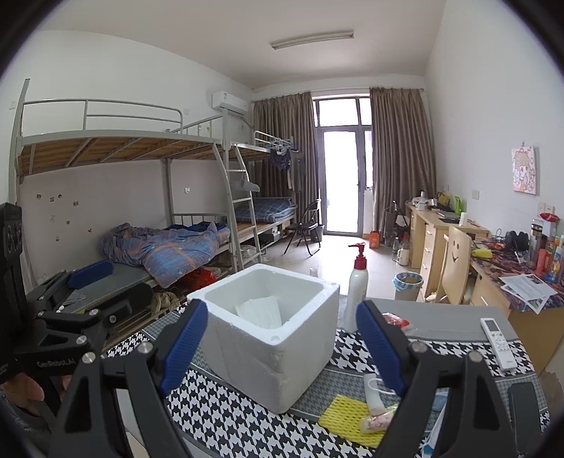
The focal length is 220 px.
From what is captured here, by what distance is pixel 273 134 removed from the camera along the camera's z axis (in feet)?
13.384

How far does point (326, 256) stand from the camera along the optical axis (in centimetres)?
308.6

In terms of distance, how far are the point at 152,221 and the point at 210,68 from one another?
109.20 inches

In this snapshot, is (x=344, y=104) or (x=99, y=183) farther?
(x=344, y=104)

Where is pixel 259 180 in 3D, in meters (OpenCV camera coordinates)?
(-0.456, -0.980, 4.384)

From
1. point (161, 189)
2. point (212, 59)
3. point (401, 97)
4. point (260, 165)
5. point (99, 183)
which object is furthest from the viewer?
point (260, 165)

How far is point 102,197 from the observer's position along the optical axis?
172.6 cm

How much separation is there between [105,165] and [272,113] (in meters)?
3.258

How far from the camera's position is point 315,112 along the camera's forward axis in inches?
149.89

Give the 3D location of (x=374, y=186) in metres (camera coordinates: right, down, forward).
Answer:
(1.581, -0.747, 3.515)

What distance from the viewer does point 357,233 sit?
3.980 m

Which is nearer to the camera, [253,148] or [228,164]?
[228,164]

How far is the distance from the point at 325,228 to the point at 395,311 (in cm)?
379.0

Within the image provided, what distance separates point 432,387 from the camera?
0.166 feet

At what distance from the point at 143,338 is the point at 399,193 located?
3.861m

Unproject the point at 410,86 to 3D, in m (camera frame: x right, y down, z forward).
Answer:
(2.282, -2.597, 2.872)

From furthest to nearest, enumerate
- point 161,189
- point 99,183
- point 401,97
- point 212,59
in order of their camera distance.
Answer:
1. point 401,97
2. point 212,59
3. point 161,189
4. point 99,183

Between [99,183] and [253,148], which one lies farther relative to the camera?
[253,148]

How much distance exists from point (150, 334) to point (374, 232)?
11.245 feet

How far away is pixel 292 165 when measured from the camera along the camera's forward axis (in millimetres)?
3766

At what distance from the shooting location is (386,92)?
3.062m

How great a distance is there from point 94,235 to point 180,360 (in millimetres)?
2436

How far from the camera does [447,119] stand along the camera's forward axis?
210.6 cm
